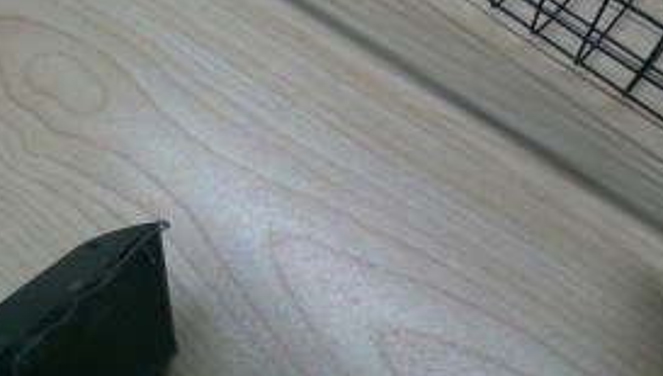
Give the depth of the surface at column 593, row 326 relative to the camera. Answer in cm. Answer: ~9.2 cm
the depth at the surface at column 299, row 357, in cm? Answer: ~9.5 cm
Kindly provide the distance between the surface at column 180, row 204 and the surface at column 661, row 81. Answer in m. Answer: ~0.111 m
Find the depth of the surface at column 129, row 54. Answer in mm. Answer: ~134 mm
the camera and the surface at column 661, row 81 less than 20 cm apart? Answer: Yes
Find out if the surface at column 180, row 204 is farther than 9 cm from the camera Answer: Yes
